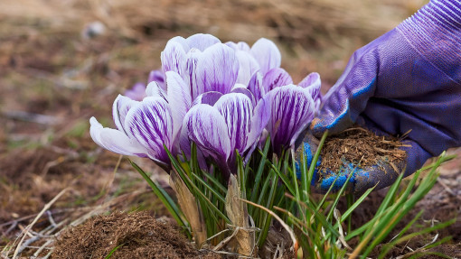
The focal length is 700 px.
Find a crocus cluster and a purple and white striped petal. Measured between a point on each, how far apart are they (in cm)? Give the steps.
Crocus cluster: pixel (211, 103), depth ~ 43.7 cm
Purple and white striped petal: pixel (177, 100), depth ~ 43.2 cm
Difference across the image ~ 2.1 cm
Depth difference = 43.7 - 43.2 = 0.5 cm
Distance = sqrt(difference across the image**2 + depth difference**2) = sqrt(2.1**2 + 0.5**2) = 2.2 cm
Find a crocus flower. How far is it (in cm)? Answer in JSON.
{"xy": [145, 123], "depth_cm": 42.6}
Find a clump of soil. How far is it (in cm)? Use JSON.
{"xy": [359, 149], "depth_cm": 46.4}
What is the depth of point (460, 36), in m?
0.452
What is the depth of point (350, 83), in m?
0.472
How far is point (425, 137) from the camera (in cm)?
48.0
